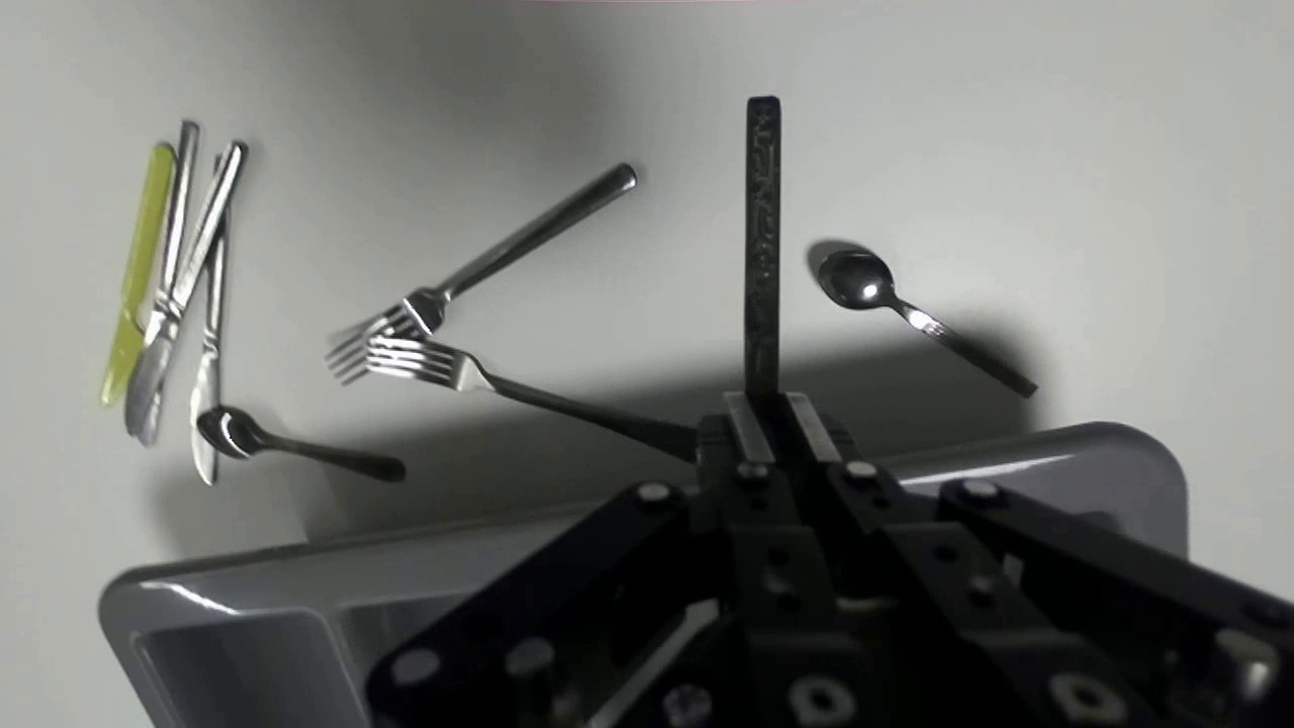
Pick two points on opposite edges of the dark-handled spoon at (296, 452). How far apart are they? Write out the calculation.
Real span: about 12.8 cm
Opposite edges: (200, 422), (394, 483)
Span in pixels = sqrt((394 - 200)^2 + (483 - 422)^2) = 203 px
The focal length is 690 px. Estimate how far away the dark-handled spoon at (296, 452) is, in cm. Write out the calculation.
Distance from the camera = focal length * real span / span in pixels = 690 * 12.8 / 203 = 43.5 cm
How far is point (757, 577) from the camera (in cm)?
9.1
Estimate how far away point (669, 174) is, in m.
0.356
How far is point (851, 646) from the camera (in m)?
0.078
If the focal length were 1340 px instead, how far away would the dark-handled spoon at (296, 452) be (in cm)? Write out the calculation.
Distance from the camera = focal length * real span / span in pixels = 1340 * 12.8 / 203 = 84.5 cm
